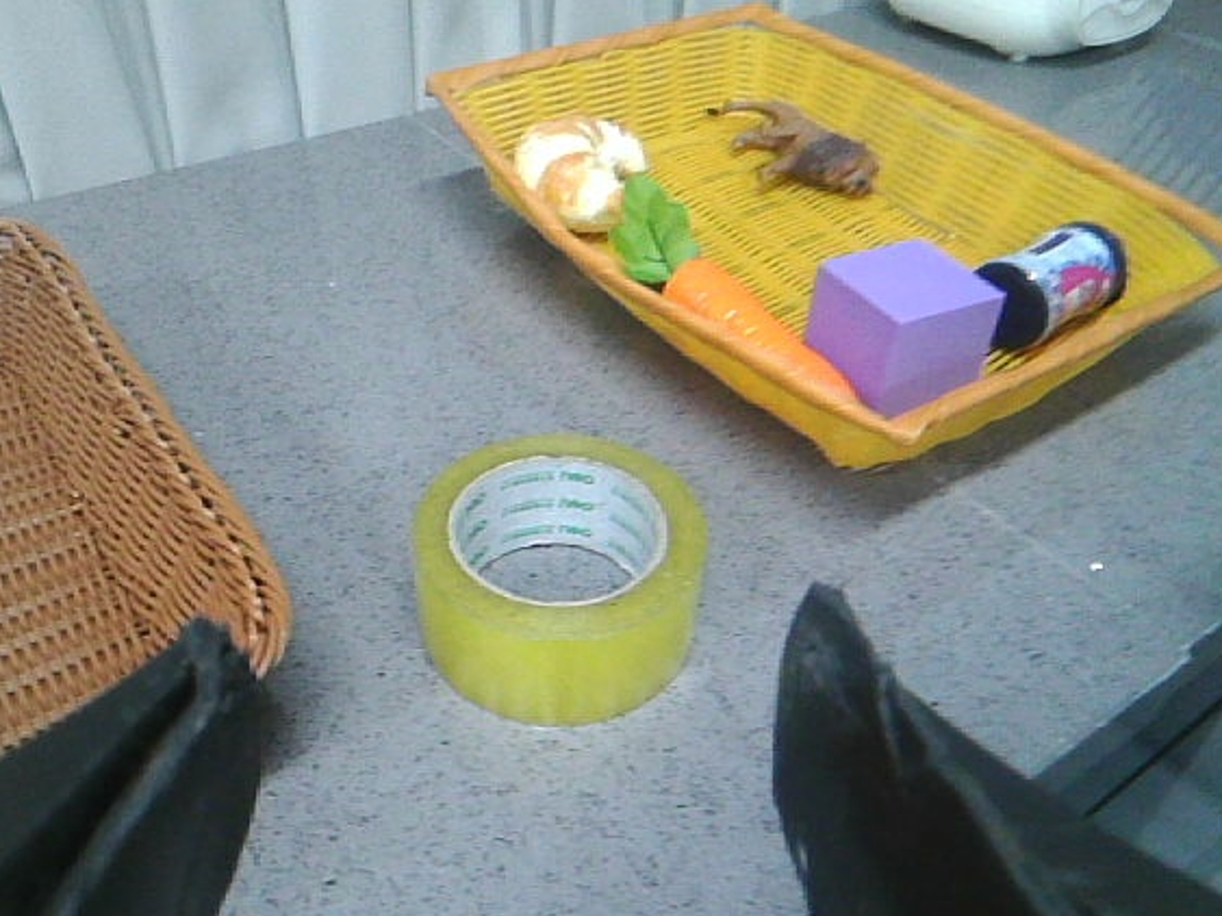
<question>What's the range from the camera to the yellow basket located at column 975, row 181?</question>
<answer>It's 64.6 cm away.</answer>
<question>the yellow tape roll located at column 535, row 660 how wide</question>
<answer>Somewhere near 10.1 cm.</answer>
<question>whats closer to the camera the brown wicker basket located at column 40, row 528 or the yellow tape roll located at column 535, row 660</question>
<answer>Pretty sure it's the yellow tape roll.</answer>
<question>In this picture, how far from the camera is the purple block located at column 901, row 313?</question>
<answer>Looks like 46.6 cm.</answer>
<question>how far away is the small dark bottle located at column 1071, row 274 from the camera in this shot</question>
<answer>Roughly 53.5 cm.</answer>
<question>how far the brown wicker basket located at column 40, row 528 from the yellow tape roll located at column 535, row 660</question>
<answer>22.3 cm</answer>
